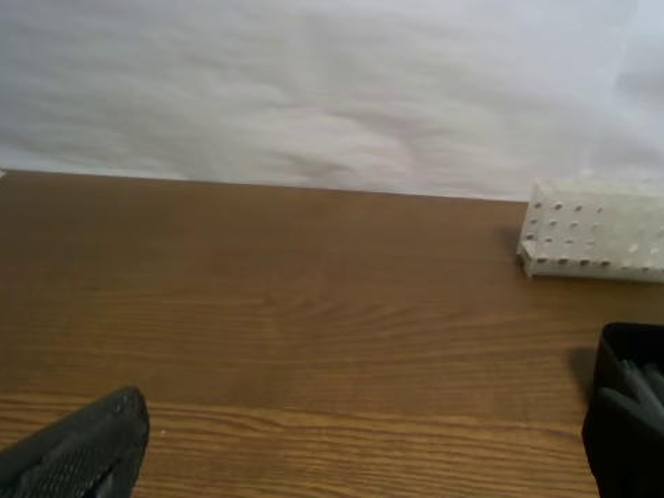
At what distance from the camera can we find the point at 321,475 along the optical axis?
26.7cm

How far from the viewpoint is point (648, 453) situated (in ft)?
0.232

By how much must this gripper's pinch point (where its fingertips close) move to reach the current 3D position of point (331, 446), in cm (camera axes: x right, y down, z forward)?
(-0.7, 8.9, 18.7)

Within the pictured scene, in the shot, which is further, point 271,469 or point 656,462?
point 271,469

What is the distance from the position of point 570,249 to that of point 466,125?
0.222 meters

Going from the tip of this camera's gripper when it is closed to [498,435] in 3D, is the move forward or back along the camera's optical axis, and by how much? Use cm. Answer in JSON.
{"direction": "forward", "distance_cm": 19.2}

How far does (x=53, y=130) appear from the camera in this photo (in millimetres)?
643

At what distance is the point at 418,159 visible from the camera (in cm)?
60.3

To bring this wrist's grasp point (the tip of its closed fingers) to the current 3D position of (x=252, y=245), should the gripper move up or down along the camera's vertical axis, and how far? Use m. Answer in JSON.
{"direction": "up", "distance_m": 0.040}

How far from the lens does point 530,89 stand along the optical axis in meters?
0.540

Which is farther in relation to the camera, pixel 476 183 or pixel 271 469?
pixel 476 183

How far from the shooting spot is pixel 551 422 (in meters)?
0.296

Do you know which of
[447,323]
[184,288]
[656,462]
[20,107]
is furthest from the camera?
[20,107]

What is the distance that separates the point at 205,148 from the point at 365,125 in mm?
222

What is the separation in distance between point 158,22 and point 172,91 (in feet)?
0.264

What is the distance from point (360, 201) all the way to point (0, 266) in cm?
39.8

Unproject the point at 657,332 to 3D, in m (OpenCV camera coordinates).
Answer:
(0.242, 0.062, 0.313)

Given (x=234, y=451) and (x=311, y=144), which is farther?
(x=311, y=144)

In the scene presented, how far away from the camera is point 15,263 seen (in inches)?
18.19

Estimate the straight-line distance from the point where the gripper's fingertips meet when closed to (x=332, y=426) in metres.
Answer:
0.216

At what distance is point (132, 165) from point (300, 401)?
483mm

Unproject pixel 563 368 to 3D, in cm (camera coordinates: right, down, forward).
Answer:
(18.3, 9.5, 34.0)

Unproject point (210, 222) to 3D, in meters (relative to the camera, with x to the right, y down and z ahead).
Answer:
(-0.142, -0.032, 0.544)

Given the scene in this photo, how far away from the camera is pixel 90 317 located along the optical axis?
393 mm

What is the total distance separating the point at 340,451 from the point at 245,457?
0.059m

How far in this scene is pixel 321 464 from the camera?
0.273m

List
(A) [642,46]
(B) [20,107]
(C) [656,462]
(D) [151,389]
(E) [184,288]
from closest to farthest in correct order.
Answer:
(C) [656,462] → (D) [151,389] → (E) [184,288] → (A) [642,46] → (B) [20,107]
